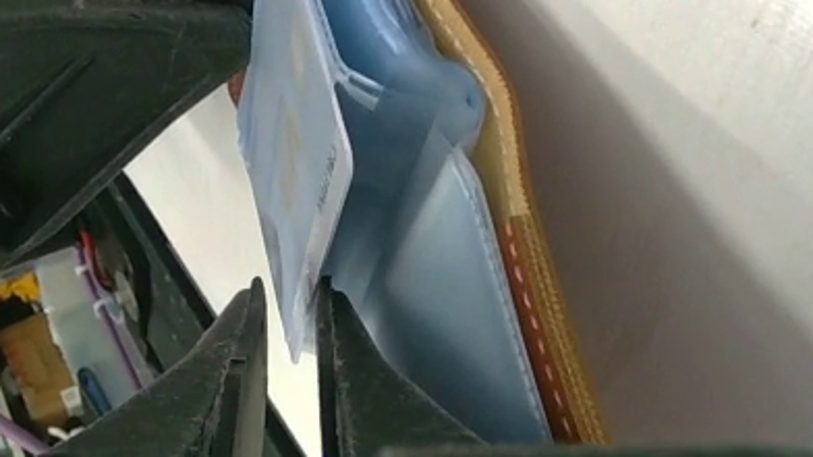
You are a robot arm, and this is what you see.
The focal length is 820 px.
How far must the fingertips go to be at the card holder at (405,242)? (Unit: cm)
4.2
